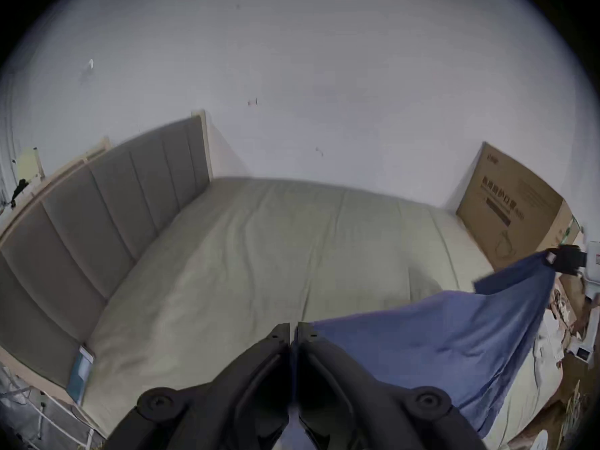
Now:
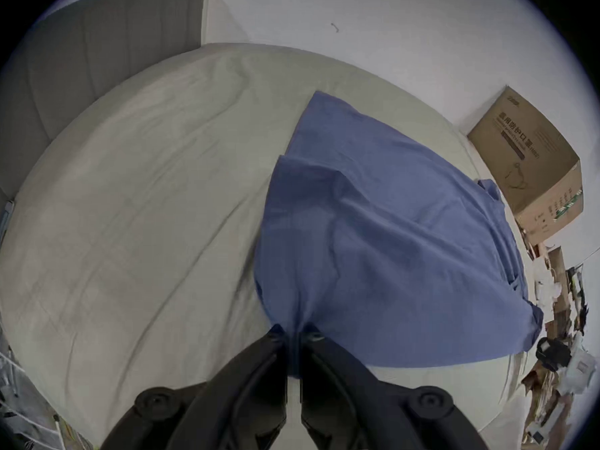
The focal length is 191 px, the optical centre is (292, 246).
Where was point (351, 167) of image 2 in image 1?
hidden
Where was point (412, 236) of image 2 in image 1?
hidden
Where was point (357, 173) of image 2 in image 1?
hidden
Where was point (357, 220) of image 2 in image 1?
hidden
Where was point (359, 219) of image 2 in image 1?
hidden
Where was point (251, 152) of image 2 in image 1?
hidden
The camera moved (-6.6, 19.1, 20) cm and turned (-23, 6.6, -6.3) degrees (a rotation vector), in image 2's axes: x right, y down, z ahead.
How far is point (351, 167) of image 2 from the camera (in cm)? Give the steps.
Match in image 1: hidden, so can't triangulate
Depth ≈ 19.4 cm
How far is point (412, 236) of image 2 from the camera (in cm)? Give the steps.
Match in image 1: hidden, so can't triangulate
Depth ≈ 17.0 cm
